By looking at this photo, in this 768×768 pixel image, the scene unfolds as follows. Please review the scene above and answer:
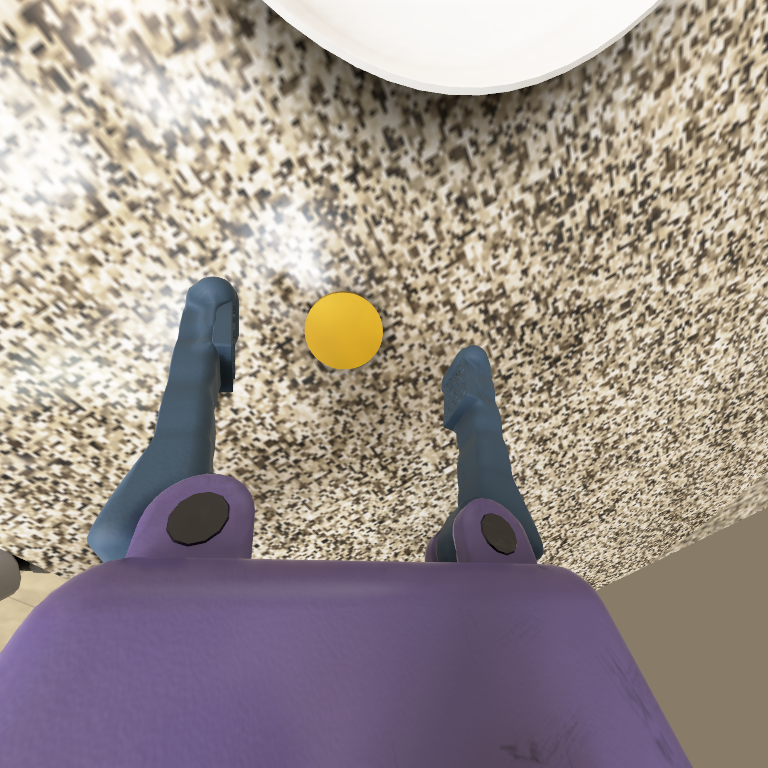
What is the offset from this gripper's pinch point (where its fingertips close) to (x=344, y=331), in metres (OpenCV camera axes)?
(-0.013, -0.014, 0.052)

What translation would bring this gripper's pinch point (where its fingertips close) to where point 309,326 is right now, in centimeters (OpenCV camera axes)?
(-3.5, -1.6, 4.6)

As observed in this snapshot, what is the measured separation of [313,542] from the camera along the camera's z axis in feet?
0.904

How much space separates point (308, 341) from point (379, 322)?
0.049m

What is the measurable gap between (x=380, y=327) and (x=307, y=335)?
49 millimetres

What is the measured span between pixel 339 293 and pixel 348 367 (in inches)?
1.98

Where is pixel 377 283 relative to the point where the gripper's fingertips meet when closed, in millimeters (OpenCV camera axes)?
(10, -46, 51)

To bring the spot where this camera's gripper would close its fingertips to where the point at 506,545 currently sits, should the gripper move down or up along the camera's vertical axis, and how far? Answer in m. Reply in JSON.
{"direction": "down", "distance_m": 0.059}

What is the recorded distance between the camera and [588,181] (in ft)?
0.591

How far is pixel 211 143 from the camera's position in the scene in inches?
5.62

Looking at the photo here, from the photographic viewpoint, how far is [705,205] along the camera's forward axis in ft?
0.656

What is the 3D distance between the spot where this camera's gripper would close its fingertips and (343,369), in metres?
0.075

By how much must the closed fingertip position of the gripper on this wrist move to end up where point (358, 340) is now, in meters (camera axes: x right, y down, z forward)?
(-0.004, -0.009, 0.056)

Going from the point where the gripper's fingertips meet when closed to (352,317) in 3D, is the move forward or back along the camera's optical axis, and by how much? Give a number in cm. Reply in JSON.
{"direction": "forward", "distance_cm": 4.9}

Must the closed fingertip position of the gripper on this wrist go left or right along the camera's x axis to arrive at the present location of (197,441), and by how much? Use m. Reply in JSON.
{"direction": "left", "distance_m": 0.028}

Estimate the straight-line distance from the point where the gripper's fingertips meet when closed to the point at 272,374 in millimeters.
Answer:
94

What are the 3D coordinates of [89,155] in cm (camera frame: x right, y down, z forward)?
(-14.6, -11.3, 13.7)

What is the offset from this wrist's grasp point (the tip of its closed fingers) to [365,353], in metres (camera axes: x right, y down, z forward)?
(0.001, 0.000, 0.060)

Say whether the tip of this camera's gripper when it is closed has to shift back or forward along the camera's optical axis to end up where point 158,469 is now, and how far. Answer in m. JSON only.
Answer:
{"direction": "back", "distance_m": 0.078}

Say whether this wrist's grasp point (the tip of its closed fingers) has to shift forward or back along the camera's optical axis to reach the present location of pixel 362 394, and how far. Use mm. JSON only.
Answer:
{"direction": "forward", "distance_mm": 83}
